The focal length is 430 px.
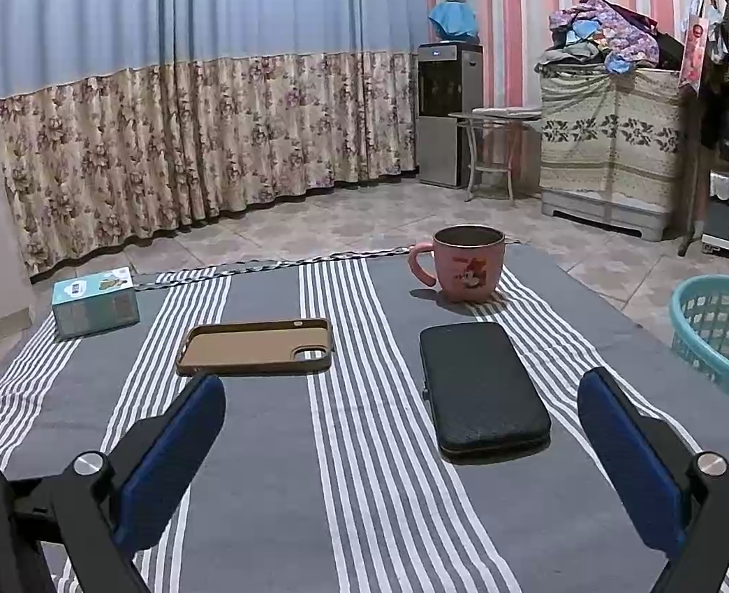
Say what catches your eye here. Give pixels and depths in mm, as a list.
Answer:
- black phone case (483, 387): 311 mm
- table (370, 563): 203 mm
- small teal box (95, 303): 423 mm
- brown phone case (258, 345): 405 mm
- pink mug (465, 264): 433 mm

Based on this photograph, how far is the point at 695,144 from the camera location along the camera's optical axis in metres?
1.615

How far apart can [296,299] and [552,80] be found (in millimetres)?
2088

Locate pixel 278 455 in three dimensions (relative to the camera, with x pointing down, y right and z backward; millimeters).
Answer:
(111, -61, -283)

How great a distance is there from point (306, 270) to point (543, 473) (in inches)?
15.42

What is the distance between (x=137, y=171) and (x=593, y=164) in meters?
2.396

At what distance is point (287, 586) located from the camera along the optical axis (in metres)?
0.190

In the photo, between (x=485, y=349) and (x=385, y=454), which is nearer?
(x=385, y=454)

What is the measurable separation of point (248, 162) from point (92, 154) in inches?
37.85

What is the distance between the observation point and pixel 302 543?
0.712ft

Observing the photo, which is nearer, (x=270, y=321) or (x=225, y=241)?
(x=270, y=321)

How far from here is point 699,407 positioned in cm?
26.4

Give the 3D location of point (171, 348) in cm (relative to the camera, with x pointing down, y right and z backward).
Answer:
(5.6, -19.7, -40.8)

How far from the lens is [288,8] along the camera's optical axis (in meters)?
2.177

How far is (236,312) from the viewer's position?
0.471 m

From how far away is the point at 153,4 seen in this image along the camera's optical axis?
66.61 inches

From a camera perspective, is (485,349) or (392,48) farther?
(392,48)

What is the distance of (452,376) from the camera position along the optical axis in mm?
329
